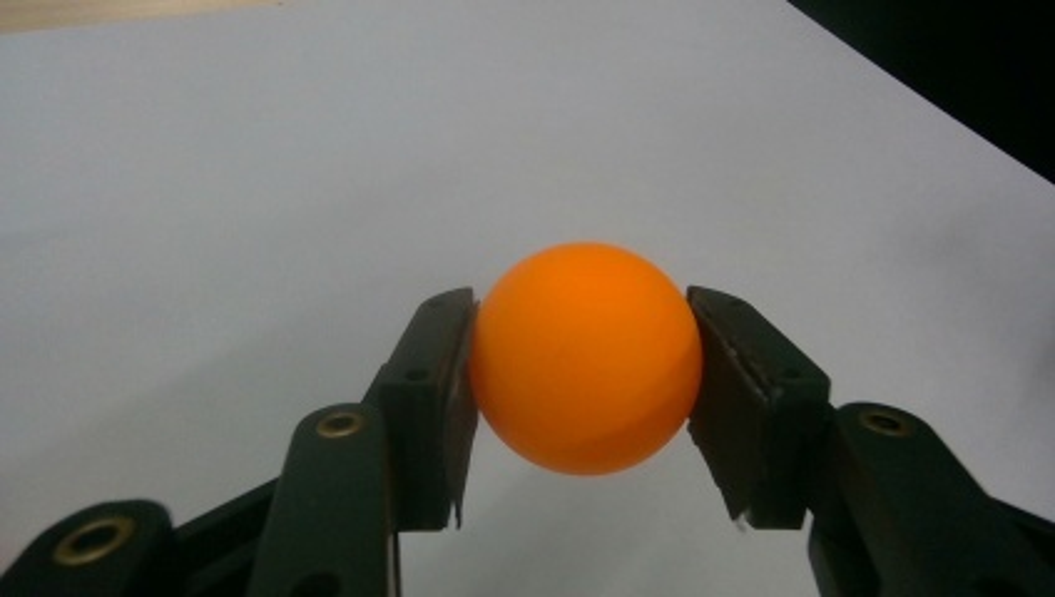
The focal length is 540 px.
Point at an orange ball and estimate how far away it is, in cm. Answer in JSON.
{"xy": [588, 349], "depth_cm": 6.7}
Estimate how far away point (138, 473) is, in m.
0.148
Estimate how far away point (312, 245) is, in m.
0.205
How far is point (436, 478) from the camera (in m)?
0.073
